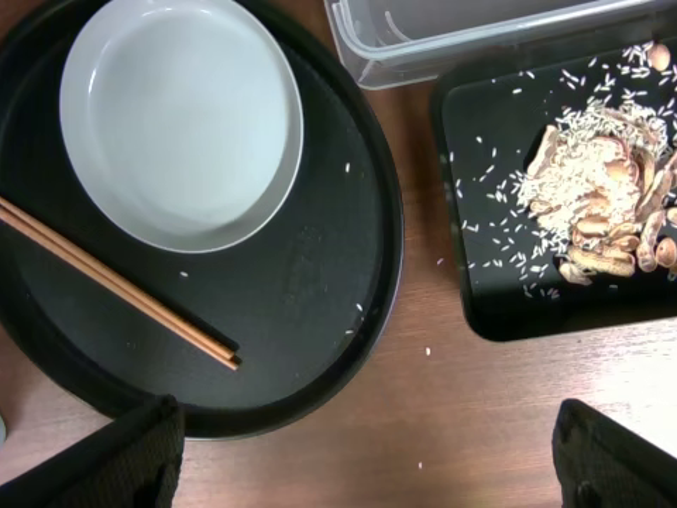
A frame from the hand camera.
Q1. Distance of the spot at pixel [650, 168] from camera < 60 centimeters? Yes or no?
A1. Yes.

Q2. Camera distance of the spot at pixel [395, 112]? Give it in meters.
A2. About 0.331 meters.

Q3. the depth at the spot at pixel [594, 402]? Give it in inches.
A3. About 13.9 inches.

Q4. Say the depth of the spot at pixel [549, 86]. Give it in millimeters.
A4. About 305 millimeters.

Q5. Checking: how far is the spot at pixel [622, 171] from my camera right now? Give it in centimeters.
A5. About 30.1 centimeters.

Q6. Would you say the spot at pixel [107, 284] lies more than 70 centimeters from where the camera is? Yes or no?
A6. No.

